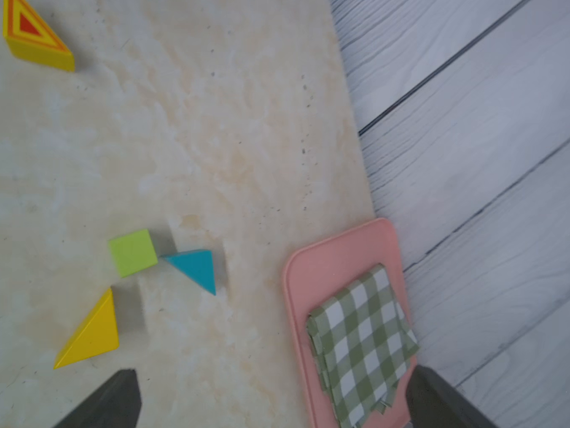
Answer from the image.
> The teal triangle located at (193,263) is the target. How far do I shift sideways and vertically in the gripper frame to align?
7.6 centimeters left, 6.4 centimeters down.
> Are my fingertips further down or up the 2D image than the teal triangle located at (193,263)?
Down.
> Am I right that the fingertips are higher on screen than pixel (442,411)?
Yes.
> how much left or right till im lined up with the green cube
11.8 centimeters left.
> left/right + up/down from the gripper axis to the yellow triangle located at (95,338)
13.6 centimeters left, 8.4 centimeters down.
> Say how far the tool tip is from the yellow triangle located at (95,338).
Approx. 18.2 centimeters.
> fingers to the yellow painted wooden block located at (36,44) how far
Approx. 26.2 centimeters.
